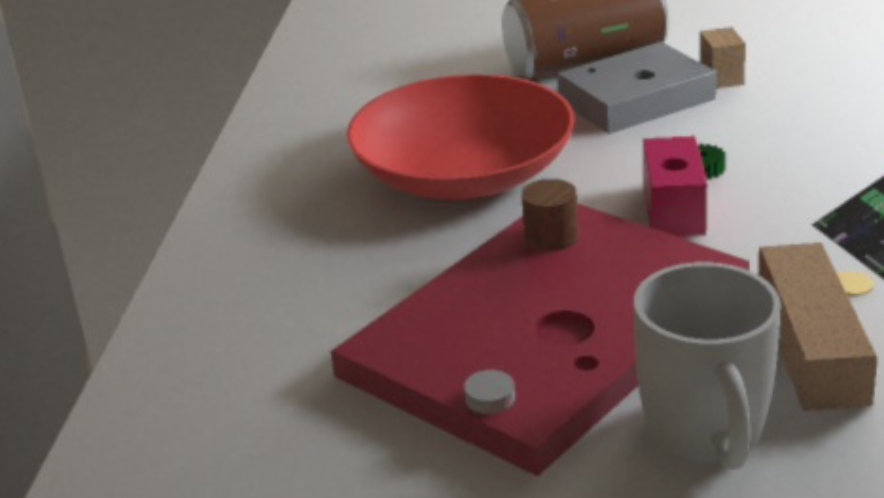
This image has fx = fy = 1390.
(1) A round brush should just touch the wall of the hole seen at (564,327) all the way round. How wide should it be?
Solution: 0.035 m.
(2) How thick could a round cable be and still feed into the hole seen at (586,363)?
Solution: 0.014 m.
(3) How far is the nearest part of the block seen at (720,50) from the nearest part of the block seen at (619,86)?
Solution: 0.008 m.
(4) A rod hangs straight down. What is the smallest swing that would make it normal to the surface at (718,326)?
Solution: 87 deg.
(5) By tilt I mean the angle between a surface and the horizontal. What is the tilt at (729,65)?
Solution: 90 deg.
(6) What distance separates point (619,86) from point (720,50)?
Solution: 0.087 m.
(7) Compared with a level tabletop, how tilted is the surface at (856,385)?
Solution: 90 deg.
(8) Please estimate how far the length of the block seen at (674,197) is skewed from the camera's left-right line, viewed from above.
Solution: 88 deg.
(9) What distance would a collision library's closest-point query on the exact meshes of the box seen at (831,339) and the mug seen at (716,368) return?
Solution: 0.020 m.
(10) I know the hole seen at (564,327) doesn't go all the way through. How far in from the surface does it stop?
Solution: 0.007 m.
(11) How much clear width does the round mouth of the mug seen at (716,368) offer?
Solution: 0.066 m.
